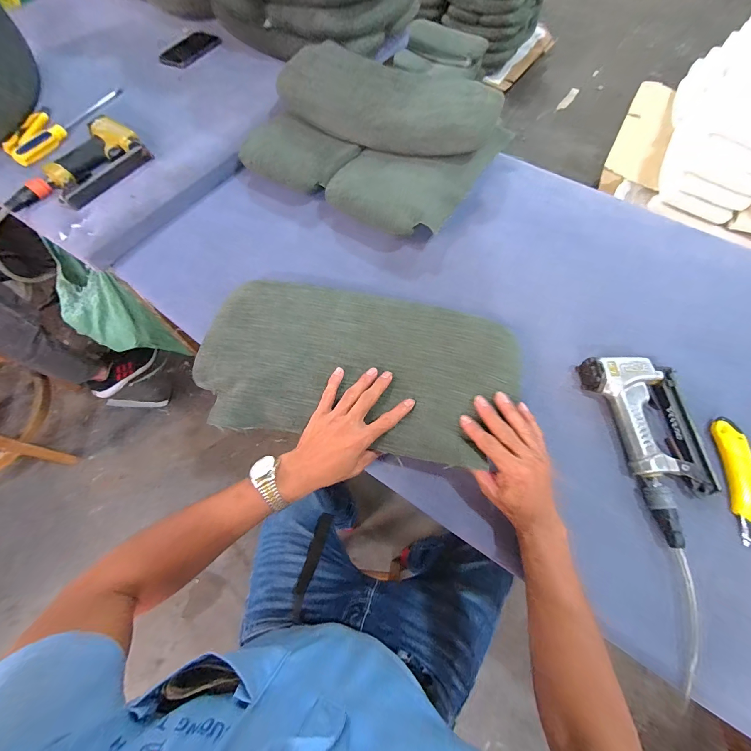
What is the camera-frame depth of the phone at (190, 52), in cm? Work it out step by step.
Opposite edges: (165, 65), (212, 34)
Physical span across the line of sight ≈ 14.3 cm
Apparent span = √((212 - 165)² + (65 - 34)²) = 56 px
Focal length ≈ 330 px
Depth = focal length × physical span / apparent span = 330 × 14.3 / 56 = 84.3 cm
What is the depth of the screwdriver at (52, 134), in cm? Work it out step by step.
Opposite edges: (24, 167), (118, 88)
Physical span across the line of sight ≈ 25.4 cm
Apparent span = √((118 - 24)² + (167 - 88)²) = 123 px
Depth = focal length × physical span / apparent span = 330 × 25.4 / 123 = 68.1 cm
